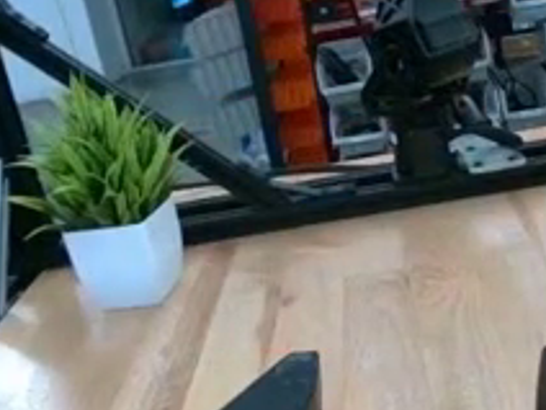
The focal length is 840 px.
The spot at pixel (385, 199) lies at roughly 0.716 m from the camera.
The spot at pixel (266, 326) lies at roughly 0.557 m from the camera.
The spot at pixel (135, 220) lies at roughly 0.607 m from the camera.
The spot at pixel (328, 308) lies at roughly 0.562 m from the camera.
